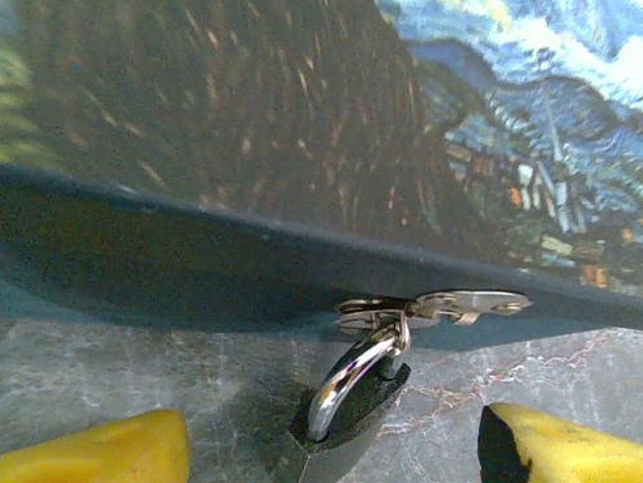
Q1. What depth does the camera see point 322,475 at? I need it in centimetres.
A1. Roughly 11.0 cm.

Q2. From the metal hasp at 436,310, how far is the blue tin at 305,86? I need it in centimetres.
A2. Best guess: 4.4 cm.

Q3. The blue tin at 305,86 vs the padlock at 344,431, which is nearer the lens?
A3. The blue tin is closest.

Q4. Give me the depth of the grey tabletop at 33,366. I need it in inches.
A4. Close to 3.9 in.

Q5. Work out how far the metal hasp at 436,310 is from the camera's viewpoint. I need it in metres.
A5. It's roughly 0.084 m from the lens.

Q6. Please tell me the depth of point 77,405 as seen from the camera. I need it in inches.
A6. Point 77,405 sits about 4.0 in away.

